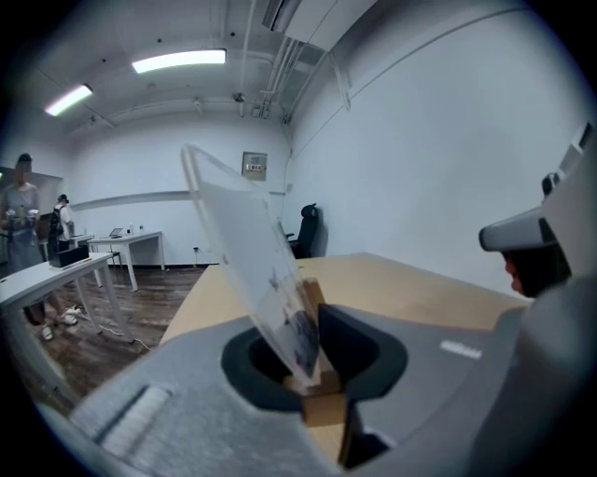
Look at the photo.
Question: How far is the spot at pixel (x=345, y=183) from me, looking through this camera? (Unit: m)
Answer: 1.173 m

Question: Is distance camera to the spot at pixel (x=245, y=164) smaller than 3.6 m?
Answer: yes

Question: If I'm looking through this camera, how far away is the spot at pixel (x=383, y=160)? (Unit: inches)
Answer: 31.2 in

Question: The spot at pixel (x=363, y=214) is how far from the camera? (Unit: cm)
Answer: 100.7 cm

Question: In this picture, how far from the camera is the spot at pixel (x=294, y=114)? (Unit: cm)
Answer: 214.8 cm

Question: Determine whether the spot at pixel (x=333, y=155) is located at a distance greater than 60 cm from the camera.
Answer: yes

